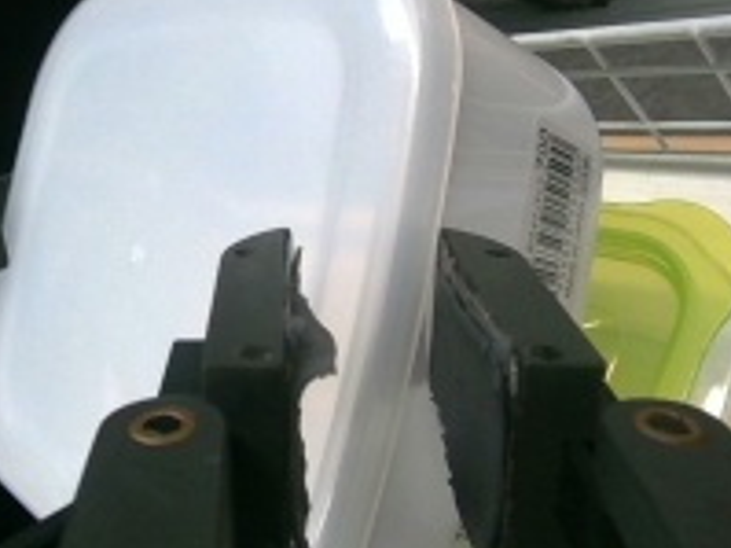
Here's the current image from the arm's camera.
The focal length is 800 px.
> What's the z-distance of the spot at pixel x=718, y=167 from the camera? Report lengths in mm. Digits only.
218
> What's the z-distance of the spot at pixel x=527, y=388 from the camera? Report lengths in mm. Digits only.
73
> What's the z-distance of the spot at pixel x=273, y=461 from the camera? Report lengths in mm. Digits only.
73
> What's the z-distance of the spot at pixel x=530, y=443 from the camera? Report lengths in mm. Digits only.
75
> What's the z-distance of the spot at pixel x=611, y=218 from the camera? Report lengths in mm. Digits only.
174
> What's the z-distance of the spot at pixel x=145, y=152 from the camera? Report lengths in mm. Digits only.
161
